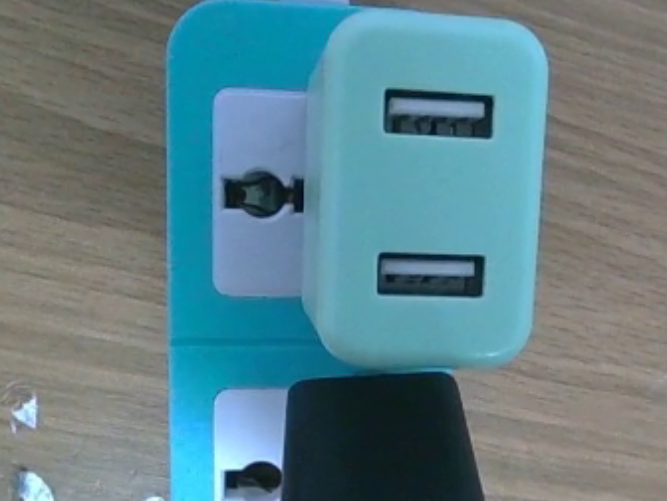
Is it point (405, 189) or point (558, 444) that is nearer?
point (405, 189)

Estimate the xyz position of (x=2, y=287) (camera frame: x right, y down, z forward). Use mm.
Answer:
(-65, 8, 158)

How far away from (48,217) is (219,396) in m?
0.061

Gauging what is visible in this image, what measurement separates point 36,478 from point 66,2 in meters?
0.094

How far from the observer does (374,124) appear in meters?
0.087

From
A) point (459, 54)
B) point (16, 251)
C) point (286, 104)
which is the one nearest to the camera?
point (459, 54)

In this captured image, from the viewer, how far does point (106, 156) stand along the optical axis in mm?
158

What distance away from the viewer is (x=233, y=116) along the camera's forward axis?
116 mm

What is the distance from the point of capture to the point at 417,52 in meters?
0.086

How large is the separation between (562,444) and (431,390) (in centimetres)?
7.5

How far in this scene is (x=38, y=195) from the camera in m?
0.157

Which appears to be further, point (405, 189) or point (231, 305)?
point (231, 305)

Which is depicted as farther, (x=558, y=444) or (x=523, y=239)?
(x=558, y=444)

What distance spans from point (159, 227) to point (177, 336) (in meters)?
0.045

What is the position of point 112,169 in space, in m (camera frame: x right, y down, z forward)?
(-0.043, -0.015, 0.158)

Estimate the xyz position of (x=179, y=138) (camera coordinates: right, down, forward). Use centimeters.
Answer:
(-2.2, -1.6, 11.7)

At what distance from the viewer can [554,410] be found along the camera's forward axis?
0.551 feet

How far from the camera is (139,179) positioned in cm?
15.9

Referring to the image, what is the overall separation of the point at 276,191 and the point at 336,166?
0.031 metres

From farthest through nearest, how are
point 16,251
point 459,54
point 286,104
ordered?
point 16,251 > point 286,104 > point 459,54

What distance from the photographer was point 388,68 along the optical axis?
0.283 feet

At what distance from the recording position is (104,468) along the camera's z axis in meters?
0.161

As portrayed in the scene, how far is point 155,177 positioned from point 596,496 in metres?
0.118
